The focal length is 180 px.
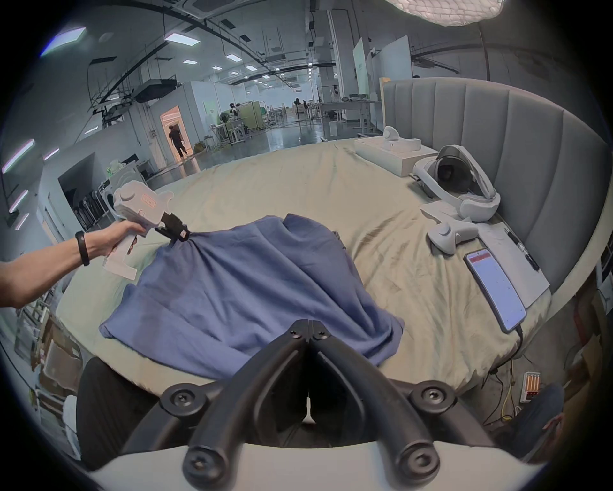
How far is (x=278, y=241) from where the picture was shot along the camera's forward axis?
312mm

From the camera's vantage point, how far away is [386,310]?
0.720 ft

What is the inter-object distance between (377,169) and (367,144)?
15.5 cm

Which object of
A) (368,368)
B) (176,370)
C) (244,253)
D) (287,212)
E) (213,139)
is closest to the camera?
(368,368)

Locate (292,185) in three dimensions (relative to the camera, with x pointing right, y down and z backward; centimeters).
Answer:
(-4.3, -18.4, -53.8)

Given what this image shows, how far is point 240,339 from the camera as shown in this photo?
21.5 centimetres

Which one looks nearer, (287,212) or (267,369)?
(267,369)

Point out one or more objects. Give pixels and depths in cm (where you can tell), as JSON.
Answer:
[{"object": "headset", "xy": [460, 181], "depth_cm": 39.5}, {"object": "shirt", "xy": [252, 292], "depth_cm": 26.7}, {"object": "bed", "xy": [398, 265], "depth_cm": 27.0}, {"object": "white box", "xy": [392, 155], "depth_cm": 49.7}, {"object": "phone", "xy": [494, 289]}]

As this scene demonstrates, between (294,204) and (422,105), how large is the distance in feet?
2.162

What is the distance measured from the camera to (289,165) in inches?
27.33

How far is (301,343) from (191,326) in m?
0.246

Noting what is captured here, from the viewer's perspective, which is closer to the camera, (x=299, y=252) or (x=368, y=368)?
(x=368, y=368)

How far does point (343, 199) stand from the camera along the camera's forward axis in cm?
43.6

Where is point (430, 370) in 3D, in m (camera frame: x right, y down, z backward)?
(0.148, 0.149, -0.149)

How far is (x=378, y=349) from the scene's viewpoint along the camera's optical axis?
0.180 metres

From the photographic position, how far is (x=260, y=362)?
6.4cm

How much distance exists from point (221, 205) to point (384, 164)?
1.810 feet

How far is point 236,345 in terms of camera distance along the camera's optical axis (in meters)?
0.210
